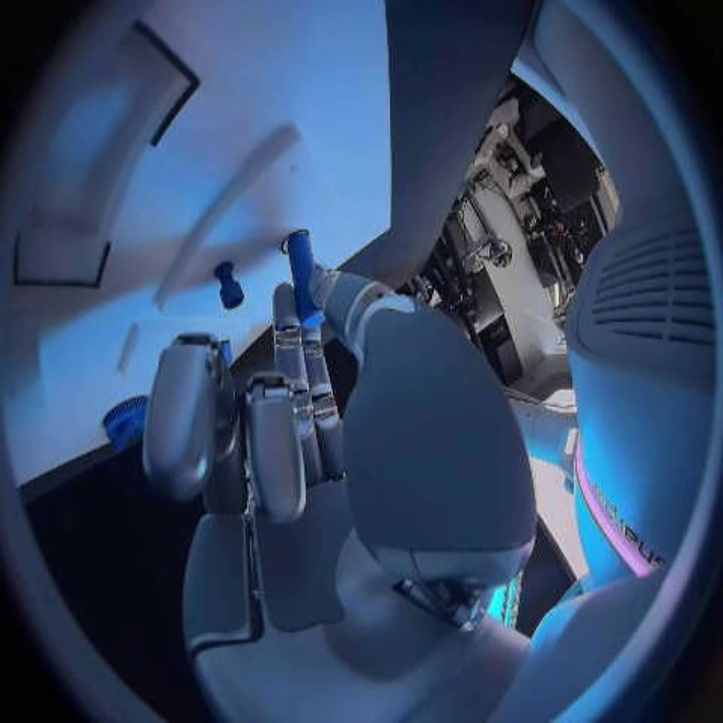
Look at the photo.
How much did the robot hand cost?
Can't tell from the photo.
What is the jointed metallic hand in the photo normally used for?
It is normally used for gripping and handling objects.
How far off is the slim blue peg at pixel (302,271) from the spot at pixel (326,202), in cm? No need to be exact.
The distance is about 4 cm.
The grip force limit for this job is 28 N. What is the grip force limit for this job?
The grip force limit is 28 N.
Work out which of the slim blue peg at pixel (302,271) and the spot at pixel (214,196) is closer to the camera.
The spot at pixel (214,196), I think.
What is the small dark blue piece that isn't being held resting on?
It is resting on the pale table surface.
